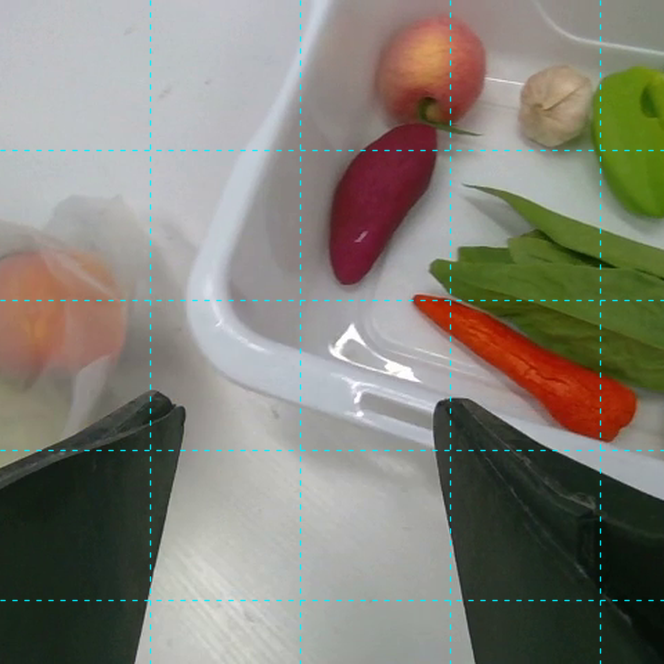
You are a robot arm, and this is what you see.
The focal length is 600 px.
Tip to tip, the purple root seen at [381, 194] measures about 0.108 m.
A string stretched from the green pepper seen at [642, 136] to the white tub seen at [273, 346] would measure 0.279 m.
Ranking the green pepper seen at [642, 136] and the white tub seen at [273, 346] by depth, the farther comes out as the green pepper.
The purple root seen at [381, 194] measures 0.048 m across.
